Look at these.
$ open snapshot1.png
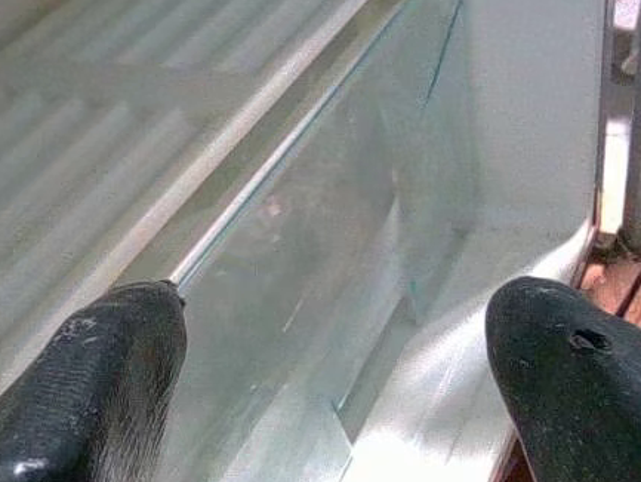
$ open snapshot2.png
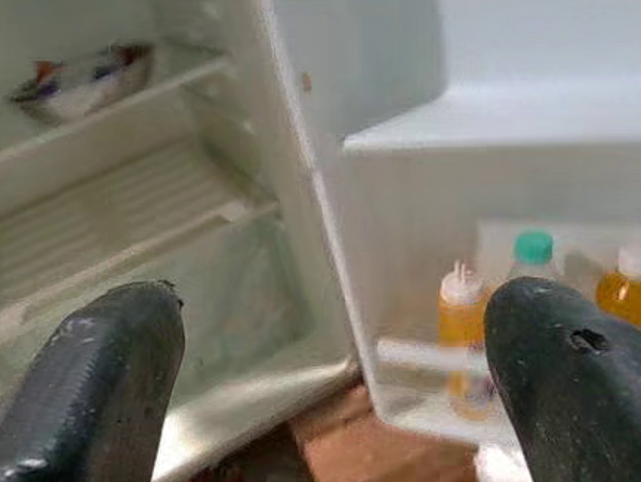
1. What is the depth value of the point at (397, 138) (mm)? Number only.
451
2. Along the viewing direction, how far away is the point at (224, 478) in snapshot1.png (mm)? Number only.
270
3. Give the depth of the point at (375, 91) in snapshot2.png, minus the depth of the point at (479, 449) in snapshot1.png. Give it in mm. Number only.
134
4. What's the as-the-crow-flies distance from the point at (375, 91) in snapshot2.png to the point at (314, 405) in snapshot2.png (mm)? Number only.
470
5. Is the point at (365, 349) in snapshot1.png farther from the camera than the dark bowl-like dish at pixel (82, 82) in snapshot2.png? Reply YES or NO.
NO
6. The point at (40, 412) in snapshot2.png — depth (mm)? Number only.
60
